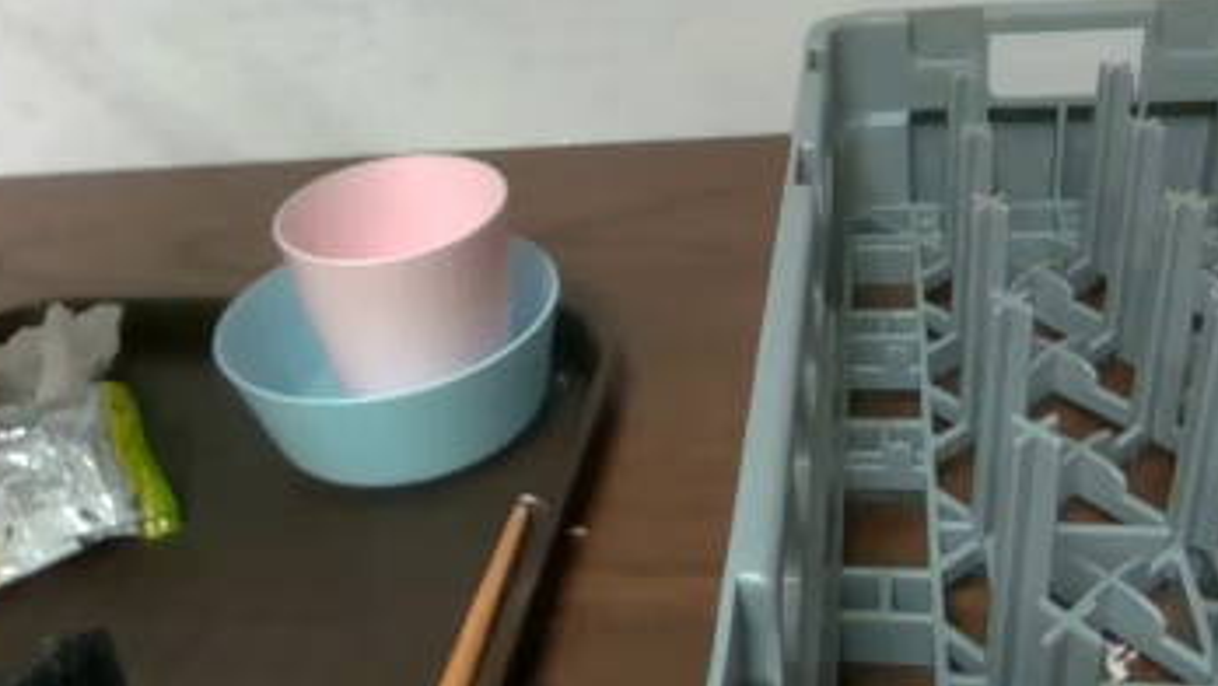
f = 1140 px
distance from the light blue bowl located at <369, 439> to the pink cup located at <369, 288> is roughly 5.0 centimeters
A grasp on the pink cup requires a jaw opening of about 6.5 centimeters.
